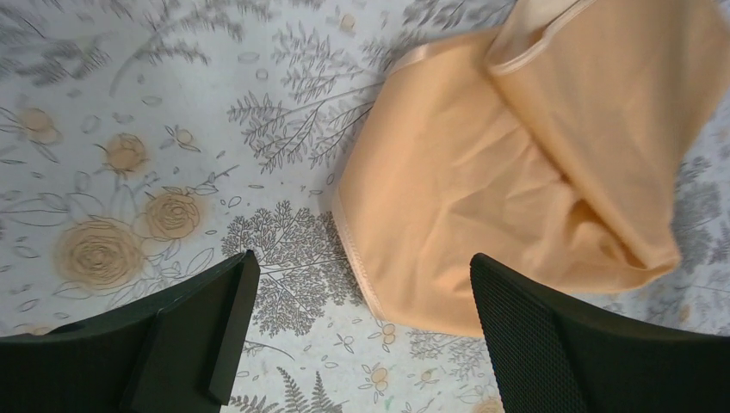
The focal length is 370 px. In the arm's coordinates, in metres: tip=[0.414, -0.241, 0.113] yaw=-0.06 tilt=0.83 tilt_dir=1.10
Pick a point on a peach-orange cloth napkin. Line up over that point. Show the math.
Peach-orange cloth napkin: pixel (541, 114)
Going straight down, the gripper lands at: (303, 221)
Offset right in the picture ~ 0.161 m
Offset up in the picture ~ 0.072 m
Picture right, in the arm's axes = (cos(yaw), sin(yaw)) = (cos(-0.06), sin(-0.06)) = (0.998, -0.060)
Picture up, in the arm's axes = (-sin(yaw), cos(yaw)) = (0.060, 0.998)
Move = offset right * picture right + offset up * picture up = 0.161 * (0.998, -0.060) + 0.072 * (0.060, 0.998) = (0.165, 0.062) m
Goal = tip + move = (0.414, -0.241) + (0.165, 0.062) = (0.579, -0.179) m
Distance to move = sqrt(0.165**2 + 0.062**2) = 0.176 m
Lined up before the move (within 0.02 m)? 0.176 >= 0.02, so no
